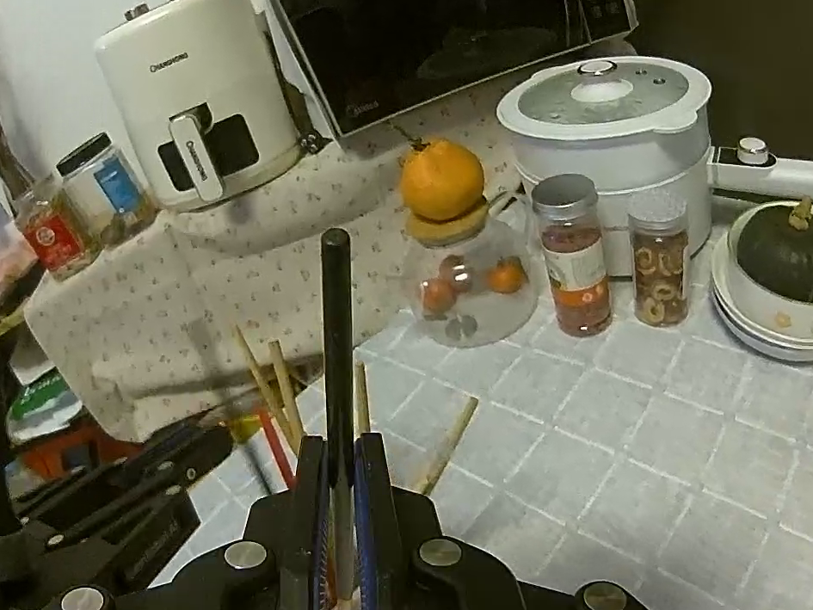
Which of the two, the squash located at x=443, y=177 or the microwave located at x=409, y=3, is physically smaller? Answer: the squash
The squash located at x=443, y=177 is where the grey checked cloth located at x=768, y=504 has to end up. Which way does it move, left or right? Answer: left
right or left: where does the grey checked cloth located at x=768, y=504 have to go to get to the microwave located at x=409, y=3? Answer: left
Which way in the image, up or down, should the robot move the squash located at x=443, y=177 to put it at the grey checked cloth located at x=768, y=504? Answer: down
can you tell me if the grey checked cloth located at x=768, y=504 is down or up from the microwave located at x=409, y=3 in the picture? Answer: down
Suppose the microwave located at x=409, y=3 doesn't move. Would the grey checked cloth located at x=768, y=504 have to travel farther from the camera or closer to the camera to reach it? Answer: farther
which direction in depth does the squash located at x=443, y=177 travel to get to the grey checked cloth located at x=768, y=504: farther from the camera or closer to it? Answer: closer
